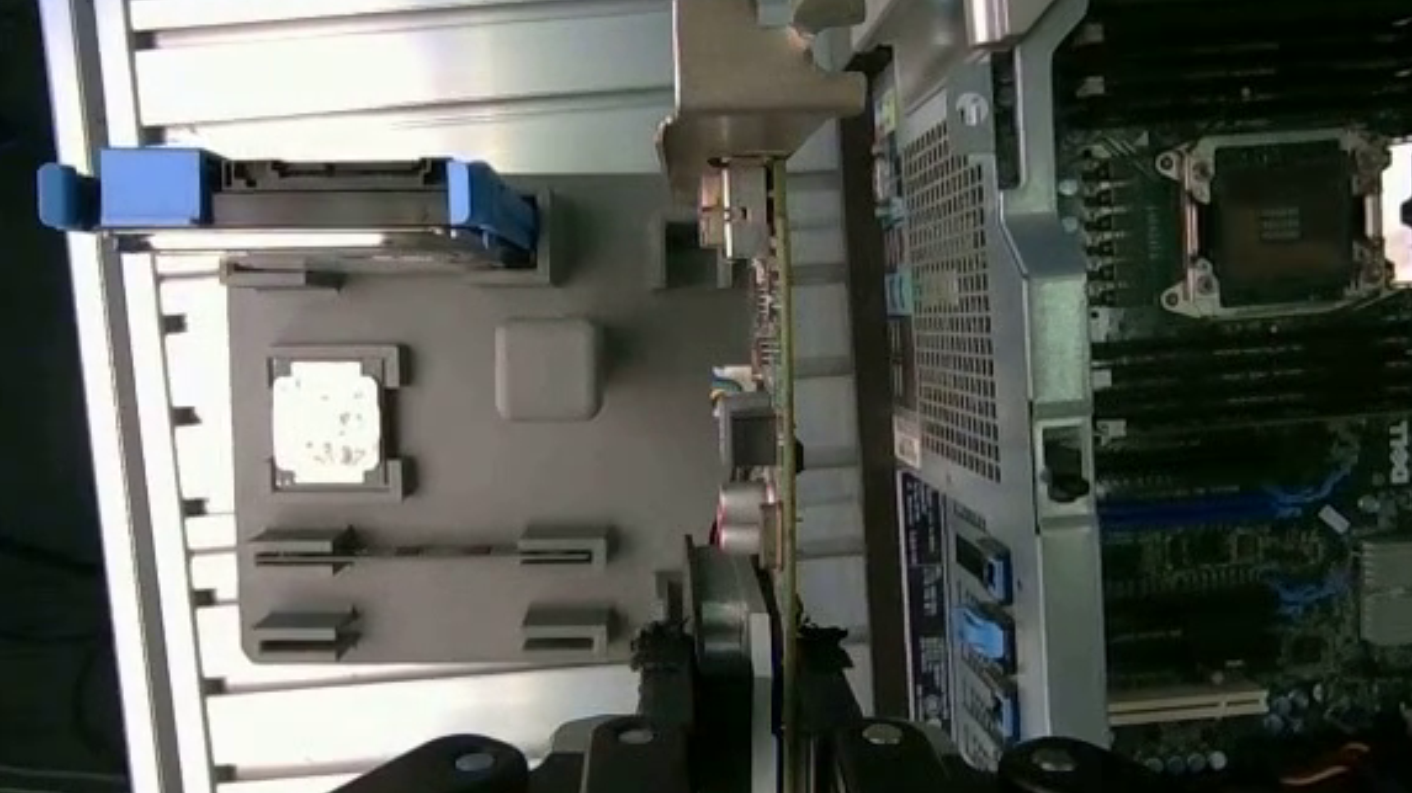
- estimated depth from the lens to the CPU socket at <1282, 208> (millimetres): 396
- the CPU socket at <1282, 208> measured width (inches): 3.2
